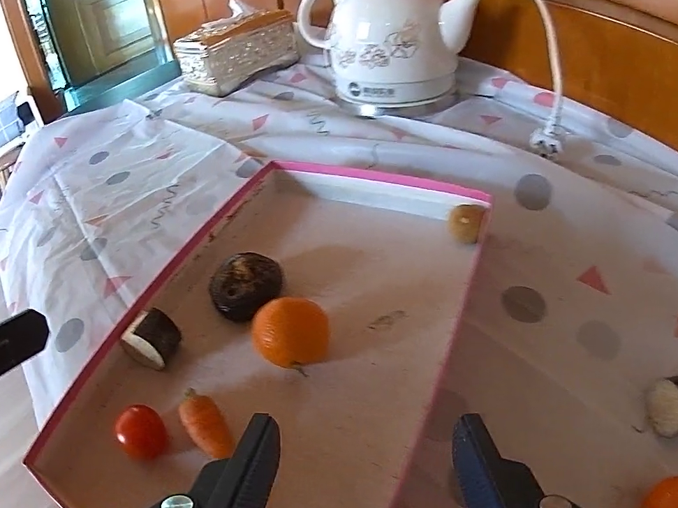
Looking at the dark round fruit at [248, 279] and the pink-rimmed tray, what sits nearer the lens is the dark round fruit.
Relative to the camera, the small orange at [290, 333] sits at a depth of 0.21 m.
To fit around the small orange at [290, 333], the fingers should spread 0.04 m.
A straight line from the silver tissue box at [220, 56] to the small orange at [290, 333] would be 0.52 m long.
